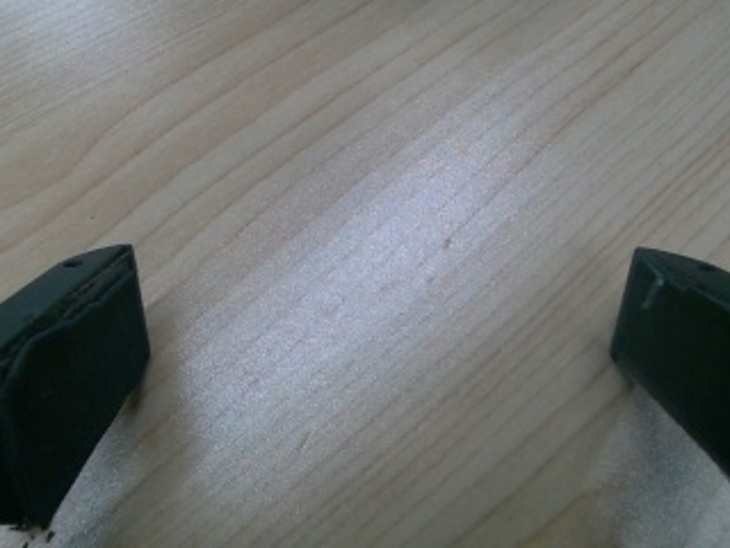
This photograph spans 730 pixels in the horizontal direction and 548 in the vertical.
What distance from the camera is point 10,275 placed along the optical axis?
10.0 centimetres

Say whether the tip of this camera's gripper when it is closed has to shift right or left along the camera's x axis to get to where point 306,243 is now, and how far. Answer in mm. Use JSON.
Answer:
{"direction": "left", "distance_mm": 19}

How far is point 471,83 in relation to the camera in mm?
126

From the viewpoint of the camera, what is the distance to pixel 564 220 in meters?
0.112

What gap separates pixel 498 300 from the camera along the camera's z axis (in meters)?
0.104

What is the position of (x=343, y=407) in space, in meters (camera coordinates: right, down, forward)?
(-0.004, 0.025, 0.094)

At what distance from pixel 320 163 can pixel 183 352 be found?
5.2cm

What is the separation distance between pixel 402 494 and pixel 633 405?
0.048m

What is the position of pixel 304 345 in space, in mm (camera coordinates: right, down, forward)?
(-12, 14, 98)

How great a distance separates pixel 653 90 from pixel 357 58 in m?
0.076

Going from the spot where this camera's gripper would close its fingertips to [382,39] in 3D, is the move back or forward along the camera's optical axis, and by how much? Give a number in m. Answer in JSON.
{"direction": "forward", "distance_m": 0.019}

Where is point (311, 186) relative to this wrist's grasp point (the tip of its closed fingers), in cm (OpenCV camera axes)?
(-1.8, -2.2, 0.0)

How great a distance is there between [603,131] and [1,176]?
0.466ft

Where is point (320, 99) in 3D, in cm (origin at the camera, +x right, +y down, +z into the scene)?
(-1.1, -4.3, 12.2)

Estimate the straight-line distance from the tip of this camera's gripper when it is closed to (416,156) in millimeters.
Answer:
30

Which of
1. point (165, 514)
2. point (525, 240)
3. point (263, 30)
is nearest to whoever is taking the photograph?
point (165, 514)

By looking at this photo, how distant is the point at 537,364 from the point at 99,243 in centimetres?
9.5

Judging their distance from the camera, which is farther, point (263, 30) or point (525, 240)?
point (263, 30)

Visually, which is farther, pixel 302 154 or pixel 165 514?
pixel 302 154

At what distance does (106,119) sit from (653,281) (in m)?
0.120

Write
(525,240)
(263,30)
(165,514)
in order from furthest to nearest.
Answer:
(263,30) → (525,240) → (165,514)

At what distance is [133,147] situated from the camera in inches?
4.49

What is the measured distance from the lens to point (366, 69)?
127 millimetres

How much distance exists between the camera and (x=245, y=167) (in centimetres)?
11.3

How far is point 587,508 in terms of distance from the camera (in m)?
0.089

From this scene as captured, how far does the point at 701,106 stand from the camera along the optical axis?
12.7 centimetres

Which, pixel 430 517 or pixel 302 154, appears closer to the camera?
pixel 430 517
